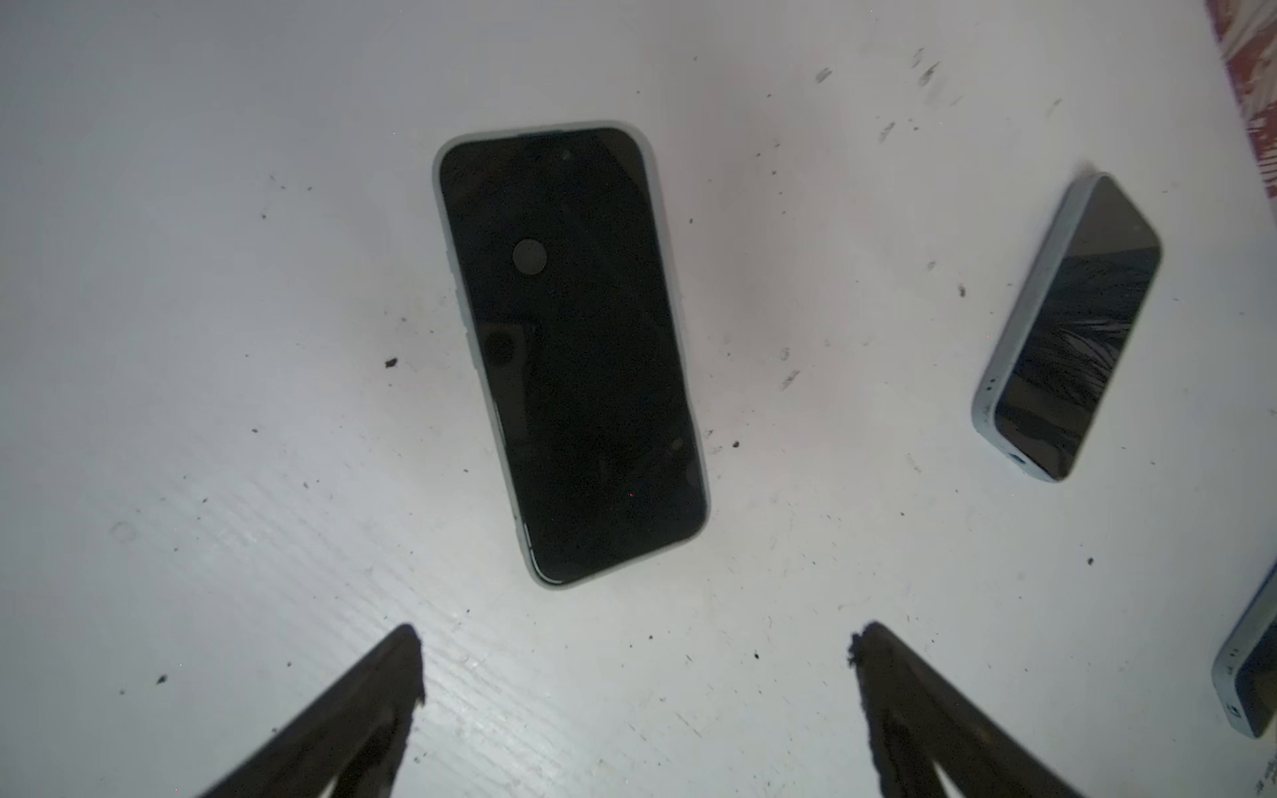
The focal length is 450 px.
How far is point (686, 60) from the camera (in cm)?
17.7
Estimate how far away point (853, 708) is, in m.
0.221
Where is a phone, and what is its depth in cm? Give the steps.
Position in the image: (1084, 292)
Endpoints: (1012, 459), (1124, 194)
Size in the image = sqrt((1124 - 1012)**2 + (459 - 194)**2) = 288 px
Actual size ~ 15.0 cm
Distance from the camera = focal length * actual size / size in the image = 450 * 15.0 / 288 = 23.4 cm
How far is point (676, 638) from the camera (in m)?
0.189
